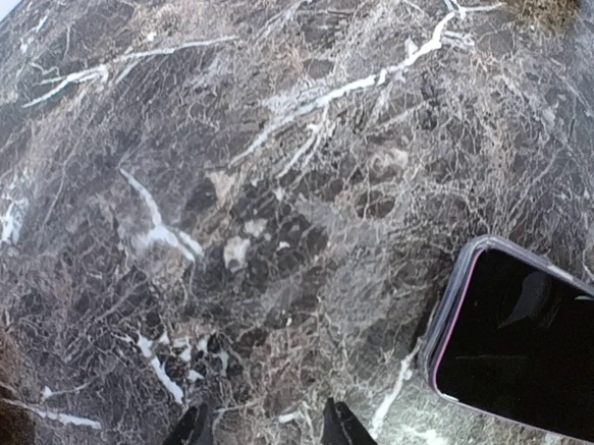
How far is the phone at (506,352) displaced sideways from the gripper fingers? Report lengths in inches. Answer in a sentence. The left/right gap between the gripper fingers and the phone at (506,352) measures 4.2 inches to the right.
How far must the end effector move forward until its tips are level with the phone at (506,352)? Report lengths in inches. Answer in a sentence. The approach-axis offset between the TCP and the phone at (506,352) is 1.1 inches.
